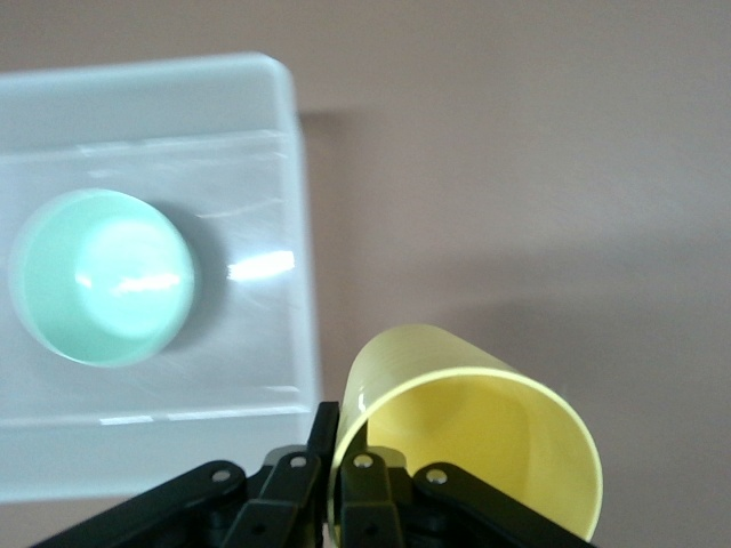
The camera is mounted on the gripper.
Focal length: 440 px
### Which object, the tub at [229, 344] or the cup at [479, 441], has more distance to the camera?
The tub is deeper.

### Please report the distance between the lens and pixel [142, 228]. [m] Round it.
Pixel [142, 228] sits about 0.34 meters away.

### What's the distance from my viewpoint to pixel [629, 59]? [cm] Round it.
Looks like 34 centimeters.

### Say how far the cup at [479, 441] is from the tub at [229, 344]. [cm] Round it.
Around 22 centimeters, point to point.

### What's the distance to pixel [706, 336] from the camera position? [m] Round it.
Roughly 0.34 meters from the viewpoint.

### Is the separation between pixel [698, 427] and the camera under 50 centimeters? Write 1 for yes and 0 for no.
1

